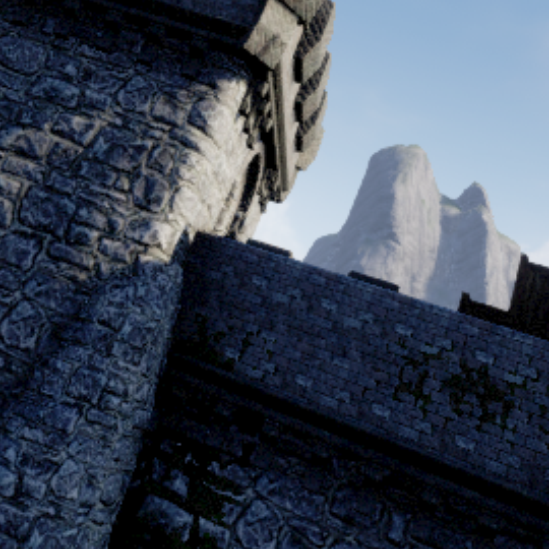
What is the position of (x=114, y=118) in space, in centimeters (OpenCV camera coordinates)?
(-330, -323, 1300)

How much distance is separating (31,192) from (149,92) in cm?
306

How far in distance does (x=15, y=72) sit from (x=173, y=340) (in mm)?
6555

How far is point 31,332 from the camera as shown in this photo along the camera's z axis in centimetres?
1232

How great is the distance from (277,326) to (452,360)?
3.34m

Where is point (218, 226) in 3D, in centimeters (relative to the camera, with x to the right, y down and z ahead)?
(-136, -124, 1576)

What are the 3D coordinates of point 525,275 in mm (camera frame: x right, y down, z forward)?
(5100, -85, 13564)

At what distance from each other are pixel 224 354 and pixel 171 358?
1088 mm

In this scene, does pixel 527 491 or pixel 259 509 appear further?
pixel 259 509

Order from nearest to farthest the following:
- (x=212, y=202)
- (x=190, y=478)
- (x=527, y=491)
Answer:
(x=527, y=491) < (x=190, y=478) < (x=212, y=202)

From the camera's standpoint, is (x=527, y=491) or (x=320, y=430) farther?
(x=320, y=430)

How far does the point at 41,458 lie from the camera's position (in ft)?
37.5

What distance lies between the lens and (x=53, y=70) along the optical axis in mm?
13242

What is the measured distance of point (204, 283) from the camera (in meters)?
13.8

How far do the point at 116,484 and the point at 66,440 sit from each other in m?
1.31

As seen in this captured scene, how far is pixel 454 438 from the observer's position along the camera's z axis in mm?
12262

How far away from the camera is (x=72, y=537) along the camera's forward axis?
37.2ft

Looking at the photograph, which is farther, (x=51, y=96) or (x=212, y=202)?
(x=212, y=202)

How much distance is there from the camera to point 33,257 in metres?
12.6

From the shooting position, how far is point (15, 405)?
1199 cm

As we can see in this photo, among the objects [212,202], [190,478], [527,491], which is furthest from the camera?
[212,202]

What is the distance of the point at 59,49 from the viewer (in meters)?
13.3

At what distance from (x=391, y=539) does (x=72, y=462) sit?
5.64 metres
